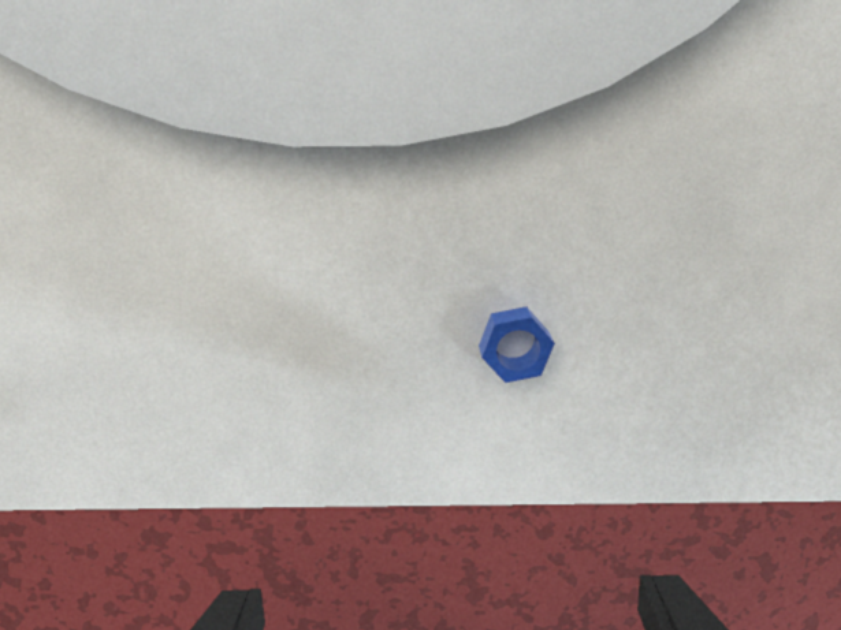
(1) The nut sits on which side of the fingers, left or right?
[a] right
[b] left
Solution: [a]
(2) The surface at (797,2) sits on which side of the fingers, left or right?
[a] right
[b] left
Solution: [a]
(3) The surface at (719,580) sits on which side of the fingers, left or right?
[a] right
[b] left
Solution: [a]
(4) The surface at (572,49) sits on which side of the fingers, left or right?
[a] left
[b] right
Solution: [b]
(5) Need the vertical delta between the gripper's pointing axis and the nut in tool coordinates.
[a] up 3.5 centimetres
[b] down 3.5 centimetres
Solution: [a]
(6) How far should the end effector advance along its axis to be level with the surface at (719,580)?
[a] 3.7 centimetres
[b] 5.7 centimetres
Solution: [b]
